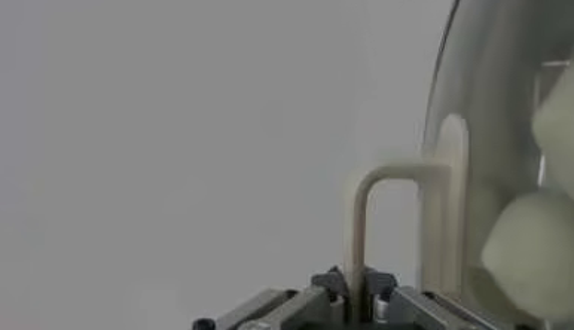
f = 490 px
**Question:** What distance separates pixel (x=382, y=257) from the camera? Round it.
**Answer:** 0.52 meters

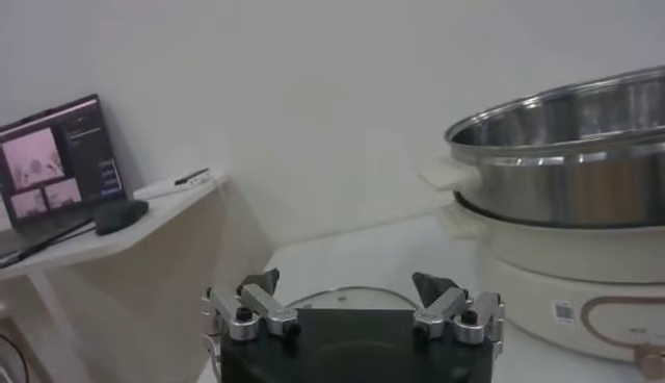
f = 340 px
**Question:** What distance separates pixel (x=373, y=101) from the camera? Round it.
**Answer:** 0.70 meters

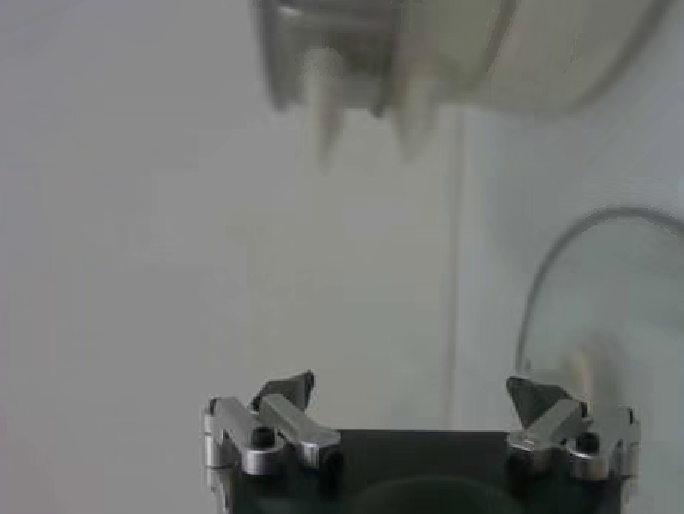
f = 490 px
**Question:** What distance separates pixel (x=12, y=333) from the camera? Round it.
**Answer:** 0.67 meters

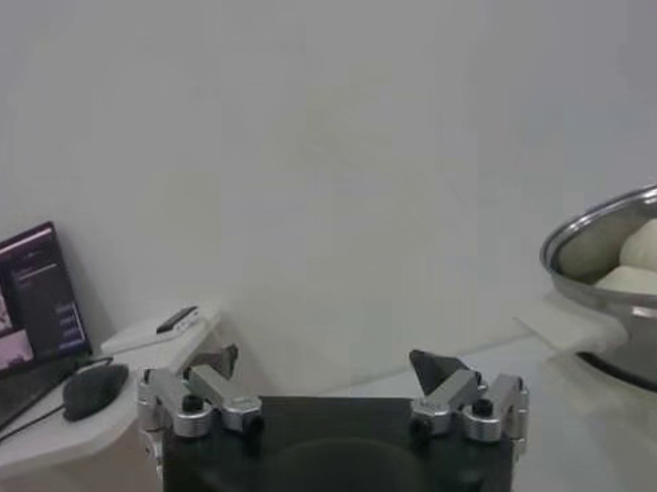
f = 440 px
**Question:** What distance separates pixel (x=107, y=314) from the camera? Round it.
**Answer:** 0.80 meters

